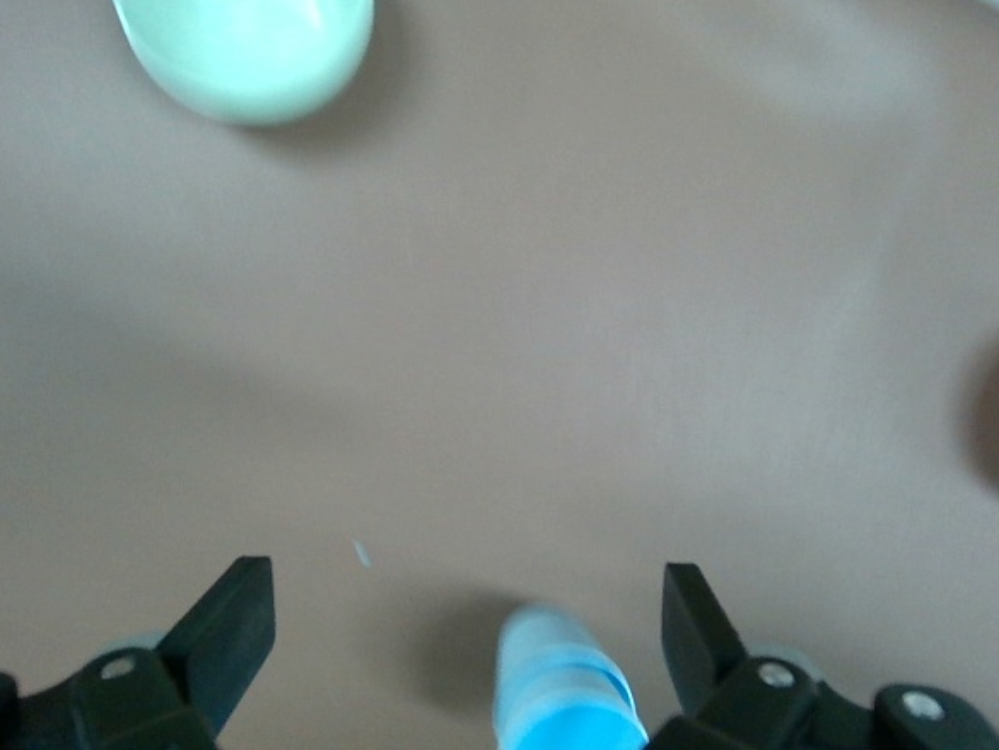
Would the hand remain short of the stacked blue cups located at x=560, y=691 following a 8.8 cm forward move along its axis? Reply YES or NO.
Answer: YES.
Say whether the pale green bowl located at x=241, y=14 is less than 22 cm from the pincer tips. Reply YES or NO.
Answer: NO.
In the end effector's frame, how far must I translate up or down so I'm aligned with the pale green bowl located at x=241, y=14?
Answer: The TCP, moving up or down in the tool frame to center on the pale green bowl located at x=241, y=14, needs to go 24.2 cm up.
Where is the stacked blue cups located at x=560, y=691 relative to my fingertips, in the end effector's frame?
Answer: The hand-frame displacement from the fingertips to the stacked blue cups located at x=560, y=691 is 3.5 cm right, 12.3 cm down and 15.4 cm forward.
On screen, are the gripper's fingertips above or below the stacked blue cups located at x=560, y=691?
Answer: The gripper's fingertips appear above the stacked blue cups located at x=560, y=691 in the 2D image.
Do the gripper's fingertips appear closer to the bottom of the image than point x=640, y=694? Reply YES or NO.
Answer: NO.
